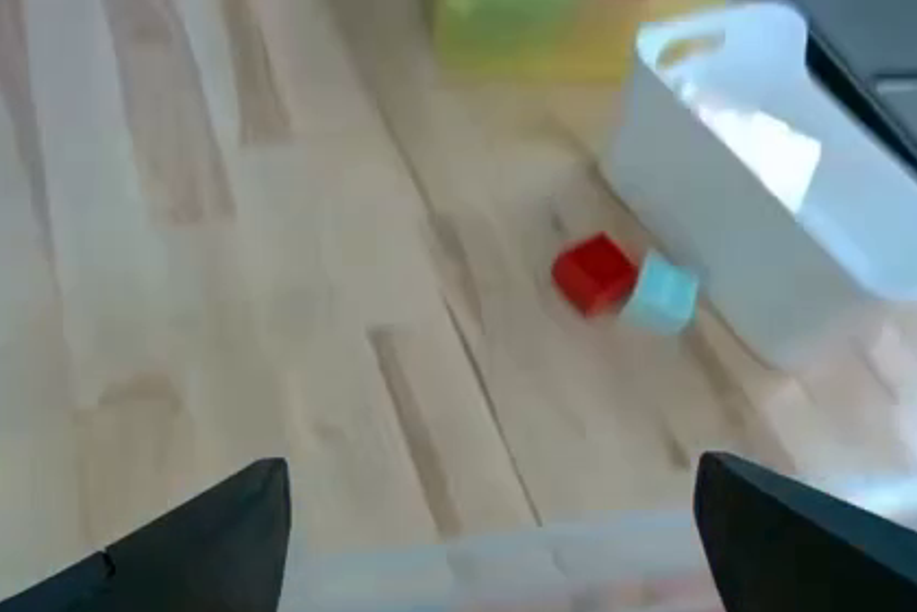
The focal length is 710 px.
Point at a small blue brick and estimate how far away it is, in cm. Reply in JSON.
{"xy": [661, 303], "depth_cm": 36.5}
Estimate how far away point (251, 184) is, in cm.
37.6
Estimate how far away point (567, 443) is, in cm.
33.6
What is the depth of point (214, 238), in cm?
35.4
